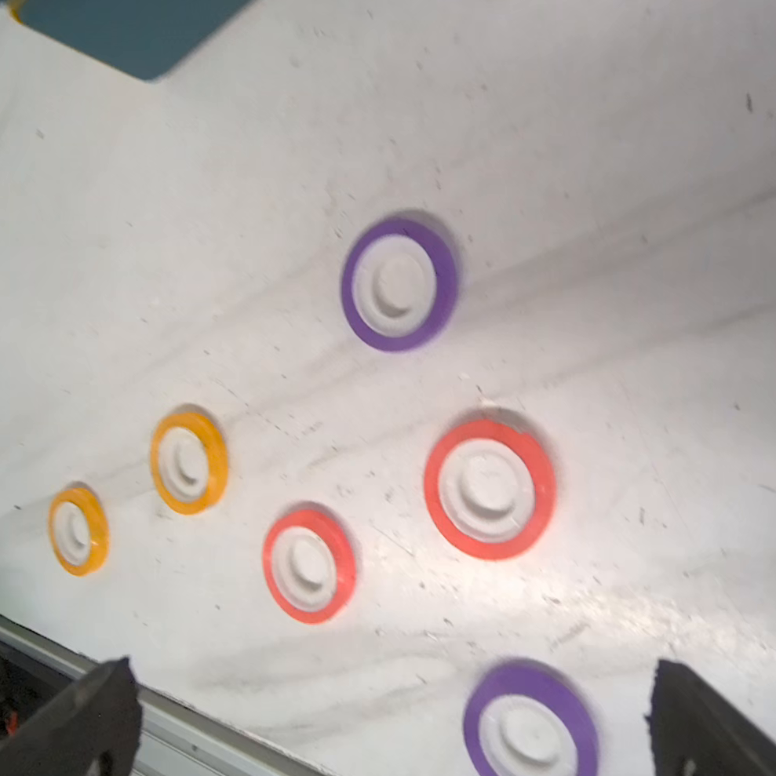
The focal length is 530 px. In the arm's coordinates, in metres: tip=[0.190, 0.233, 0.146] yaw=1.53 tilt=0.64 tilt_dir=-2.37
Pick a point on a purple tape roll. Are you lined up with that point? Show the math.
Purple tape roll: pixel (519, 676)
Spot straight below the gripper: (552, 518)
Error right in the image ≈ -0.013 m
Error up in the image ≈ -0.066 m
Image right, in the arm's axes = (cos(yaw), sin(yaw)) = (cos(1.53), sin(1.53)) = (0.041, 0.999)
Image up, in the arm's axes = (-sin(yaw), cos(yaw)) = (-0.999, 0.041)
Move = error right × image right + error up × image up = -0.013 × (0.041, 0.999) + (-0.066) × (-0.999, 0.041) = (0.065, -0.016) m
Target = tip + move = (0.190, 0.233) + (0.065, -0.016) = (0.255, 0.217) m
Distance to move = √(0.065² + (-0.016)²) = 0.067 m
Lined up (within 0.02 m)? 0.067 ≥ 0.02, so no
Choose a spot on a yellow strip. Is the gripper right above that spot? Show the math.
Yellow strip: pixel (16, 0)
Spot straight below the gripper: (552, 518)
Error right in the image ≈ -0.220 m
Error up in the image ≈ 0.207 m
Image right, in the arm's axes = (cos(yaw), sin(yaw)) = (cos(1.53), sin(1.53)) = (0.041, 0.999)
Image up, in the arm's axes = (-sin(yaw), cos(yaw)) = (-0.999, 0.041)
Move = error right × image right + error up × image up = -0.220 × (0.041, 0.999) + 0.207 × (-0.999, 0.041) = (-0.216, -0.211) m
Target = tip + move = (0.190, 0.233) + (-0.216, -0.211) = (-0.026, 0.022) m
Distance to move = √((-0.216)² + (-0.211)²) = 0.302 m
Lined up (within 0.02 m)? 0.302 ≥ 0.02, so no
